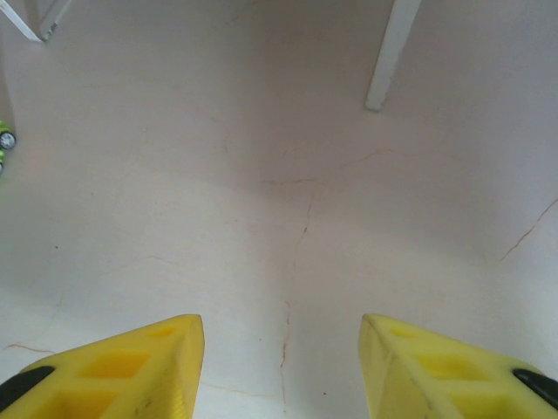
> What move in the plane at right angles to the fingers makes the tool tip face the white shelf leg at (398,15) head-on, in inches?
2.2 inches right, then 3.2 inches up
> In the direction the gripper is pointing, how far off is the white shelf leg at (398,15), in inches?
4.9 inches
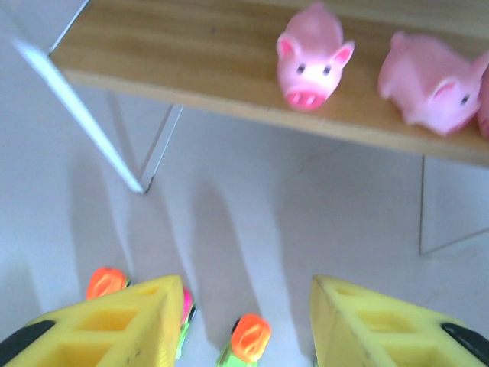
> What move in the plane at right angles to the fingers makes the tool tip face the orange-topped car at (243,351) head-on, in inches?
0.1 inches left, then 5.2 inches down
> In the direction the gripper is pointing, how far off is the little rounded pink plastic pig at (313,53), in inches?
3.0 inches
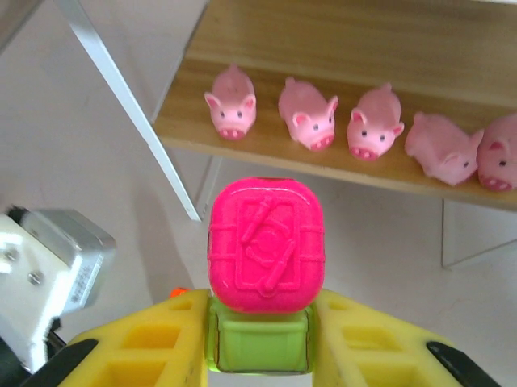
> What move in the plane at right angles to the fingers makes the tool tip face the white shelf leg at (94,46) head-on, in inches?
3.2 inches left, then 2.7 inches up
> In the direction the gripper is pointing, how far off is the white shelf leg at (94,46), in inches?
3.8 inches
